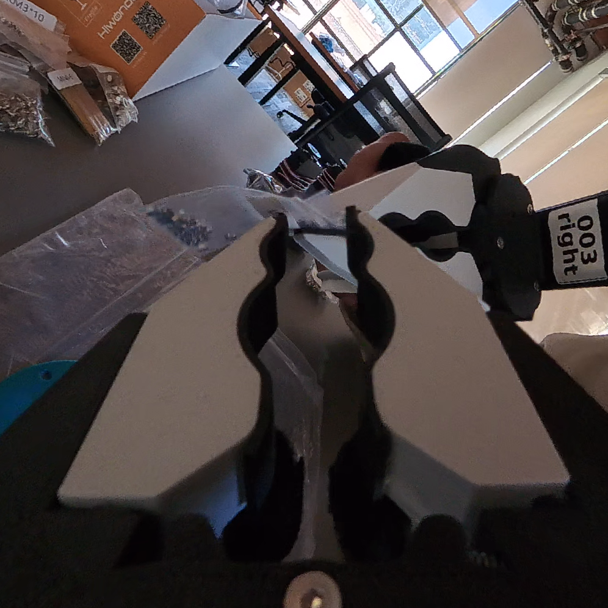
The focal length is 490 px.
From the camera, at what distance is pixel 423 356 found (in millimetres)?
85

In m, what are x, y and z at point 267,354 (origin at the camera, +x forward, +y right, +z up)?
(0.294, -0.021, -0.028)

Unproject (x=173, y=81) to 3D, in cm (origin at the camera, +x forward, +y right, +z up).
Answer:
(44.0, -11.8, 20.6)

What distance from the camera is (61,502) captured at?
0.219 ft

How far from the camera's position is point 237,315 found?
9.5 centimetres

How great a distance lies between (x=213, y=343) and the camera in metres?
0.089

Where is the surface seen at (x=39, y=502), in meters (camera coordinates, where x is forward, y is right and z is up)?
(0.067, -0.033, -0.025)

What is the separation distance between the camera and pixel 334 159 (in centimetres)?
234.0

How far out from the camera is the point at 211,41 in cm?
42.6

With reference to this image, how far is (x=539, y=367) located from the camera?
8.3cm

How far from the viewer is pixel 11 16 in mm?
262

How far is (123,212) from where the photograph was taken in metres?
0.267
